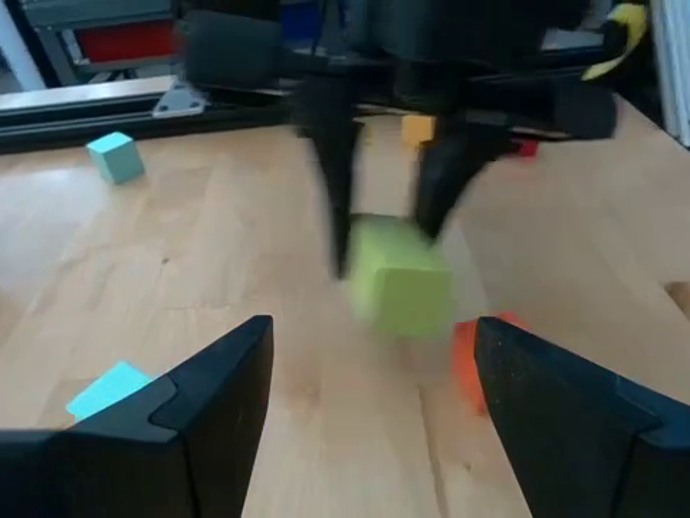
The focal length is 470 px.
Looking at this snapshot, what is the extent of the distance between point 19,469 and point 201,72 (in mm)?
161

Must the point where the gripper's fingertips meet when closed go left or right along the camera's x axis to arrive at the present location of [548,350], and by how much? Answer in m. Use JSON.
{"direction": "right", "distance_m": 0.030}

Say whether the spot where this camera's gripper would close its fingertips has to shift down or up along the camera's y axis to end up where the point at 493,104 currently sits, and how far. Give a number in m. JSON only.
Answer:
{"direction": "up", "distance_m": 0.086}

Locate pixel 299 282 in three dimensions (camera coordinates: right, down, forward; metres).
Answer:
(-0.028, 0.014, 0.283)

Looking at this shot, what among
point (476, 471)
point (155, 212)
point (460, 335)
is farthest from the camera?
point (155, 212)

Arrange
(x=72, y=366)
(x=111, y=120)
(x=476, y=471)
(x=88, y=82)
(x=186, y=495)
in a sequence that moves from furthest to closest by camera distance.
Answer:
(x=88, y=82) > (x=111, y=120) > (x=72, y=366) > (x=476, y=471) > (x=186, y=495)

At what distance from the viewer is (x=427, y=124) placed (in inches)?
14.65

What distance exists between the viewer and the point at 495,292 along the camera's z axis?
264 mm

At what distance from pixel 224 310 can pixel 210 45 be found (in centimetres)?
15.1

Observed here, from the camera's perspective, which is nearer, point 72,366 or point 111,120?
point 72,366

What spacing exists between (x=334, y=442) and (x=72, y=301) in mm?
194

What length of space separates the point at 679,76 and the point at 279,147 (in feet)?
1.073

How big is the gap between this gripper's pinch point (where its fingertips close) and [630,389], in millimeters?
53

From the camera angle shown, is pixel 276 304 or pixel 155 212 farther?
pixel 155 212

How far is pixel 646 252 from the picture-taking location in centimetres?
27.8

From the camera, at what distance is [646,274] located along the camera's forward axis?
265mm

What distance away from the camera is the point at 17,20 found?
6.531 feet

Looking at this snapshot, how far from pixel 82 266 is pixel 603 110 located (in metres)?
0.318

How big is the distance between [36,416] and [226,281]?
12.1 centimetres

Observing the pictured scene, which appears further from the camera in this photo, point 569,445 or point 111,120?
point 111,120

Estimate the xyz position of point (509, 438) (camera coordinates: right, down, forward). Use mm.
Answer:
(32, 35, 91)

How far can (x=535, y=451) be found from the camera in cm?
8.2

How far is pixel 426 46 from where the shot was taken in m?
0.137

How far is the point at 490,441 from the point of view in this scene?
0.199 meters

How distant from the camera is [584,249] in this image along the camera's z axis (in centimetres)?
28.5

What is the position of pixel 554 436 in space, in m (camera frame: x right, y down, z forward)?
(0.034, 0.029, 0.076)

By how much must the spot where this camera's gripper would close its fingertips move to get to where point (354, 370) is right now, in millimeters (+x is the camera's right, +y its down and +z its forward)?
(-2, 35, 122)
